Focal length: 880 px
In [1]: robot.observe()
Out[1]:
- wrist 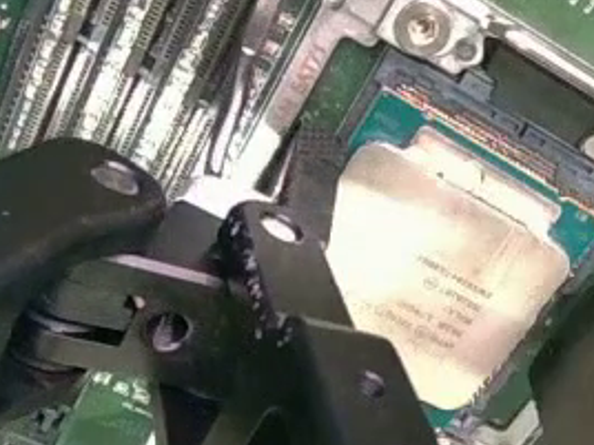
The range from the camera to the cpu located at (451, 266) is 0.15 m.
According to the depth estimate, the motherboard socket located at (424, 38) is 0.14 m from the camera.
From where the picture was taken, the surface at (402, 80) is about 0.14 m away.
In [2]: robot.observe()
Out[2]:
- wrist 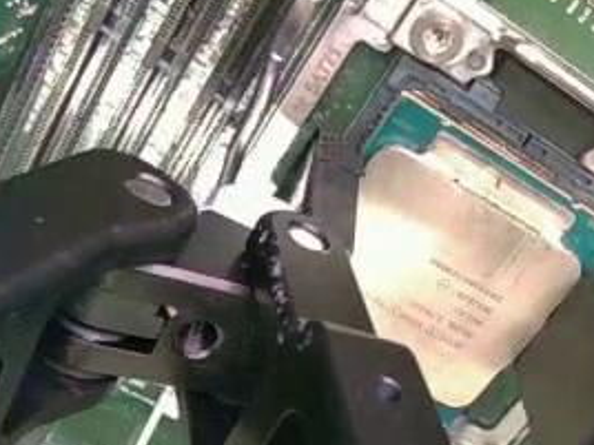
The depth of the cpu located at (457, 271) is 0.15 m.
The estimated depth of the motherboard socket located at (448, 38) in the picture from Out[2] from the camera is 0.14 m.
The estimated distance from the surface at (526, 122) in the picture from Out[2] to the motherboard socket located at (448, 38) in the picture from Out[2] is 0.02 m.
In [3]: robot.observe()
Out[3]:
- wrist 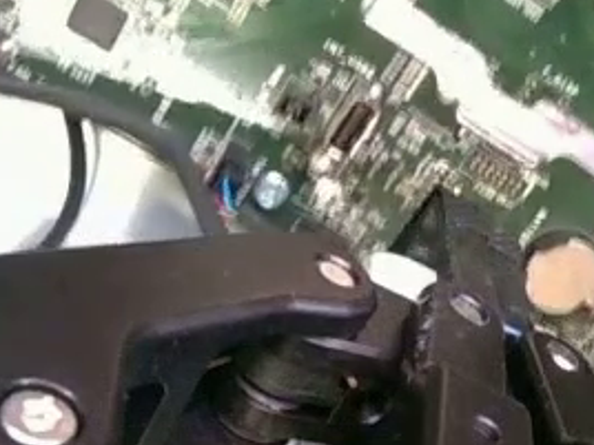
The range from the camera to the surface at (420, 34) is 0.15 m.
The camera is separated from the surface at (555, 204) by 0.21 m.
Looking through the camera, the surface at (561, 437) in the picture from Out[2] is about 0.13 m away.
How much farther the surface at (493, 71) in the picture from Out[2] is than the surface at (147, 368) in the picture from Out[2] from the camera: 0.04 m.
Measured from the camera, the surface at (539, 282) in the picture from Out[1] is 0.15 m away.
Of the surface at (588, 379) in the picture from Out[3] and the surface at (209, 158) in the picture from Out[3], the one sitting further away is the surface at (209, 158) in the picture from Out[3].
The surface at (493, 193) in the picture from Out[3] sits 0.21 m from the camera.
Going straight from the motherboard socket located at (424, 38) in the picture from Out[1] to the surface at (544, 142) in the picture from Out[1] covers 0.03 m.
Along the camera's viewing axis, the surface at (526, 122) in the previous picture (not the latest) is 0.15 m out.
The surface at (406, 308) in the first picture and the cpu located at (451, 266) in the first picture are 0.01 m apart.
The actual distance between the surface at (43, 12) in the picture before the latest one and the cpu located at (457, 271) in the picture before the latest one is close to 0.08 m.
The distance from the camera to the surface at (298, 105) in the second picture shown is 0.15 m.
